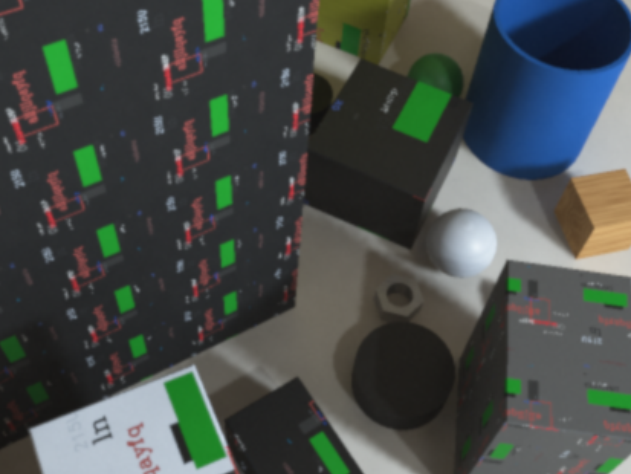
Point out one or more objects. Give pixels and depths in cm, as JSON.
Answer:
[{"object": "mug", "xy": [537, 98], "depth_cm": 52.2}, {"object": "cap", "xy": [402, 375], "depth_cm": 48.7}, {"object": "box", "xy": [547, 389], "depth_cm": 38.1}, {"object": "nut", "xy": [398, 288], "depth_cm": 53.3}]

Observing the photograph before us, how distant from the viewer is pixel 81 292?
39.4 centimetres

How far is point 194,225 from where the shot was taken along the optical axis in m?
0.398

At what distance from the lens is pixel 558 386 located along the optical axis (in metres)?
0.382

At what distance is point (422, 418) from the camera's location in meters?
0.481

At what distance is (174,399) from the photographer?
332 millimetres

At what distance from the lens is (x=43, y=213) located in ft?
1.102

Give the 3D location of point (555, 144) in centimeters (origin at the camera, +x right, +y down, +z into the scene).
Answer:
(15.5, -6.0, 55.6)

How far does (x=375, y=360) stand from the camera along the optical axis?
0.491 meters

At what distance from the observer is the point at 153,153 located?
0.341 m

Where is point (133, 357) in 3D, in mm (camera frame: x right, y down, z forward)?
(-96, 63, 471)
